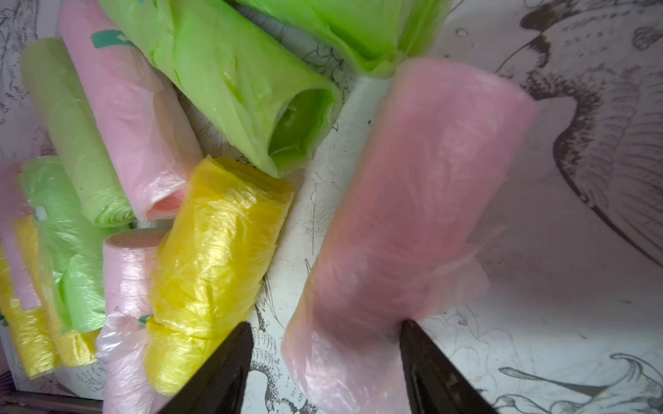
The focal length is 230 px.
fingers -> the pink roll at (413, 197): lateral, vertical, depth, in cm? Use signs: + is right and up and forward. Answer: +3.0, +5.4, +1.0
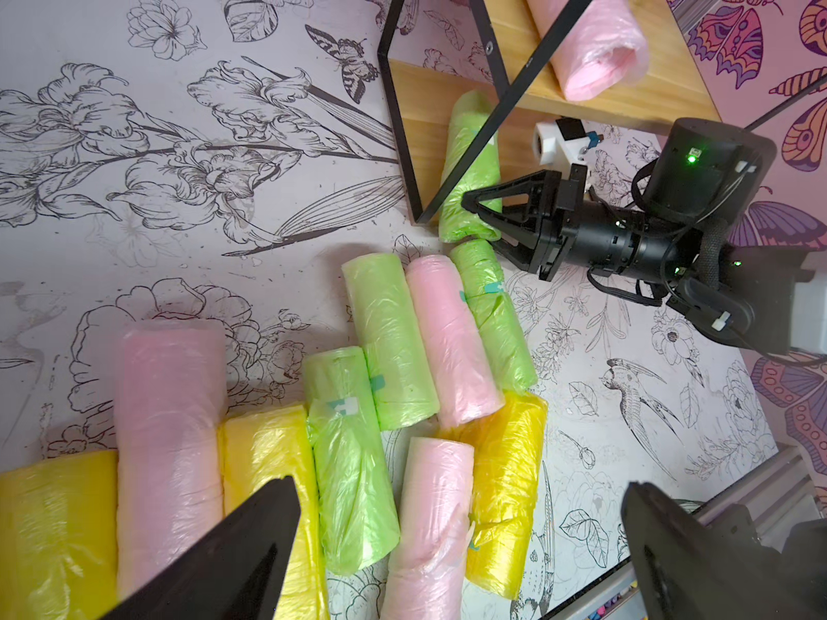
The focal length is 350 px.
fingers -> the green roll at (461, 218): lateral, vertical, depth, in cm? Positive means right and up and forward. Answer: -0.2, +0.5, +27.2
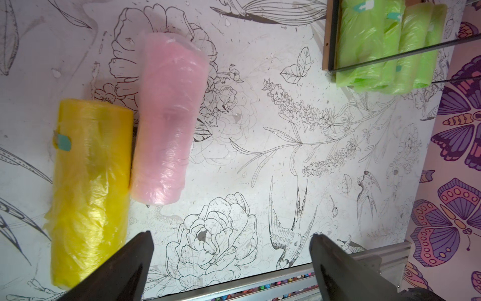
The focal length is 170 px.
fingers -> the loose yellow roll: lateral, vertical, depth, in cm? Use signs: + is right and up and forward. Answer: -10.7, +1.0, +3.8
